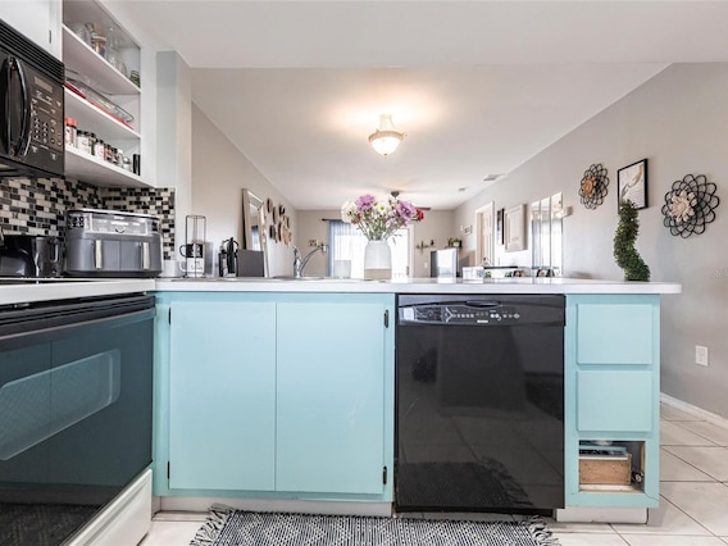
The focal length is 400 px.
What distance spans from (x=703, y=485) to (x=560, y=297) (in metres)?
1.25

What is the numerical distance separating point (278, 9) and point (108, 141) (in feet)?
3.38

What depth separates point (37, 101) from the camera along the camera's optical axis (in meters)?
1.13

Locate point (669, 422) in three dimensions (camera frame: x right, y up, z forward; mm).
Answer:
(1928, -945, 2610)

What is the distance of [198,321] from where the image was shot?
56.6 inches

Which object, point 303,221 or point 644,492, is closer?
point 644,492

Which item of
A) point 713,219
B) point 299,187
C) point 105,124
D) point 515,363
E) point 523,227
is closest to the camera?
point 515,363

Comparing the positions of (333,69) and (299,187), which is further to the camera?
(299,187)

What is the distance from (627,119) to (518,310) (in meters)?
2.88

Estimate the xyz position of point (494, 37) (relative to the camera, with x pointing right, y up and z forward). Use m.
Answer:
(0.61, 1.11, 1.91)

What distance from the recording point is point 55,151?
120cm

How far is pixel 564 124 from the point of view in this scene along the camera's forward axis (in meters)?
4.01

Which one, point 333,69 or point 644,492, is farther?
point 333,69

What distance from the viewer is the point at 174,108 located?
197 cm

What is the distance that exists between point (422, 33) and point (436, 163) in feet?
11.7

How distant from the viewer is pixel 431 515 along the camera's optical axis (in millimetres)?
1529

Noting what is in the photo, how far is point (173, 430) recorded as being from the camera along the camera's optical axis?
4.71 feet

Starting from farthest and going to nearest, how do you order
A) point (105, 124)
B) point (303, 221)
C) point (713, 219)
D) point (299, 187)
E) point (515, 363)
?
point (303, 221), point (299, 187), point (713, 219), point (105, 124), point (515, 363)

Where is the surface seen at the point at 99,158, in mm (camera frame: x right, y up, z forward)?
(-1082, 468, 1575)

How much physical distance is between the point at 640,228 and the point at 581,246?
809 millimetres

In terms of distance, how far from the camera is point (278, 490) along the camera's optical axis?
4.75ft

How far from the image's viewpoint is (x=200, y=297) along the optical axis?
4.74 feet

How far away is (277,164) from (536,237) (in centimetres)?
349
